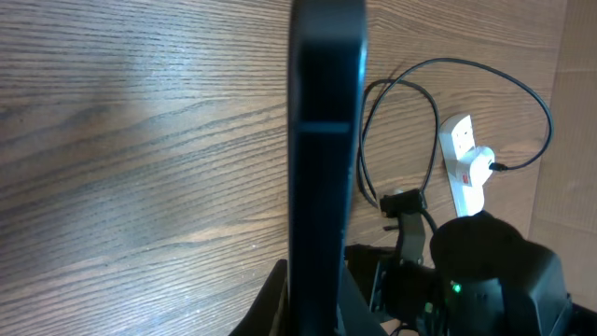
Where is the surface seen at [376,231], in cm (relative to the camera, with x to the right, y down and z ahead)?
(11.2, 9.2, 44.1)

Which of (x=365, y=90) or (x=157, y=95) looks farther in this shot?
(x=365, y=90)

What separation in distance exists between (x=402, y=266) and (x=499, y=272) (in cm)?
11.4

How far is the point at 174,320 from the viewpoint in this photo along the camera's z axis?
28.8cm

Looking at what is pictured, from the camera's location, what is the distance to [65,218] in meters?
0.224

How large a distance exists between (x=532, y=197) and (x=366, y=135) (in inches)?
26.90

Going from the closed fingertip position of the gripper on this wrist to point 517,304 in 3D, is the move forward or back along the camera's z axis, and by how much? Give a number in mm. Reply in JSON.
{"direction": "forward", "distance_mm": 88}

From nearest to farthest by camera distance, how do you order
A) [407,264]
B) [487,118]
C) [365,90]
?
[407,264] → [365,90] → [487,118]

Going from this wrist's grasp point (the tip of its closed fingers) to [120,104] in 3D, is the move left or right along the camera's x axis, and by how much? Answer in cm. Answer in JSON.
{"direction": "left", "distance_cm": 13.7}

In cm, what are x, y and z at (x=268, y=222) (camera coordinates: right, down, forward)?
(-3.4, 5.8, 32.9)

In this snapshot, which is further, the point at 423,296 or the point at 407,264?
the point at 407,264

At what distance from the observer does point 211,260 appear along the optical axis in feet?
0.981

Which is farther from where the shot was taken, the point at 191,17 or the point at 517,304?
the point at 191,17

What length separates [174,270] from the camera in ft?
0.917

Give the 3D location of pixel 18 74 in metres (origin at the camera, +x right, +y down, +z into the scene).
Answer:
(-0.183, -0.062, 0.196)

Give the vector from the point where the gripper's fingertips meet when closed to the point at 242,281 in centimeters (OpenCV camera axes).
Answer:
(-6.0, 8.7, 22.9)

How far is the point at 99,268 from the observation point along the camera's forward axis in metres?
0.242

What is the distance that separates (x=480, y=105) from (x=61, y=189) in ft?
2.027

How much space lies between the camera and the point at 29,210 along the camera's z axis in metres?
0.211

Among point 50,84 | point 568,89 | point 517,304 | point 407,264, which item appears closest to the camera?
point 517,304

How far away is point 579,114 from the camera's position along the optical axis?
0.702 meters

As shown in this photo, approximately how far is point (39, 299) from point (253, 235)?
17.7 centimetres

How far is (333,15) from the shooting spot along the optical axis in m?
0.043

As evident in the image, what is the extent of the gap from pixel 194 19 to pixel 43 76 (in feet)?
0.381

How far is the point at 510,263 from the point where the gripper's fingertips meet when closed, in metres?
0.159

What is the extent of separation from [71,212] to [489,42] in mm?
640

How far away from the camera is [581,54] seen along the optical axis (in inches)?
26.96
